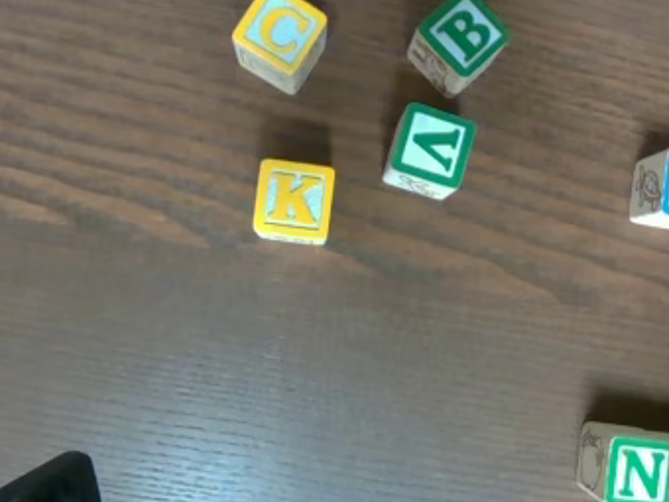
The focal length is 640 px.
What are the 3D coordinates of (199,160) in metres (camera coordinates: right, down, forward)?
(-0.059, -0.040, 0.290)

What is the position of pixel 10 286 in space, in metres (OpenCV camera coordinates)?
(-0.138, 0.015, 0.284)

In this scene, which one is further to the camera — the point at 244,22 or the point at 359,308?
the point at 359,308

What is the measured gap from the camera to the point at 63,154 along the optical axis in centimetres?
28.8

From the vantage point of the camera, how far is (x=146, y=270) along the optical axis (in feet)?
0.939

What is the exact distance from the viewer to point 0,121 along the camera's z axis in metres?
0.288

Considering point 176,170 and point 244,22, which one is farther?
point 176,170

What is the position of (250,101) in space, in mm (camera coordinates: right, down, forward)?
(-37, -67, 293)

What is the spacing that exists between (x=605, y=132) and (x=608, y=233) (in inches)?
1.91

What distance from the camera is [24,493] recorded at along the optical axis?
0.264ft

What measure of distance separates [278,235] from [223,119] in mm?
64

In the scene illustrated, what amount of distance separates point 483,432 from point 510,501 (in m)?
0.034

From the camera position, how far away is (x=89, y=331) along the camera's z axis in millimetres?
284

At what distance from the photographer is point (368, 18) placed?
298 millimetres

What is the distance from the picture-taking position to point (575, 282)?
0.294 meters

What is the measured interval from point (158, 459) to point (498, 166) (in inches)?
7.94

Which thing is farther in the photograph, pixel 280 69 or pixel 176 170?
pixel 176 170

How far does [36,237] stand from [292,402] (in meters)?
0.132

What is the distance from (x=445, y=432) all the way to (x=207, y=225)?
0.142 metres

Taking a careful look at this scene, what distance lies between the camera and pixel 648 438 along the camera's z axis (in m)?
0.262

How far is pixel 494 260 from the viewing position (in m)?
0.293
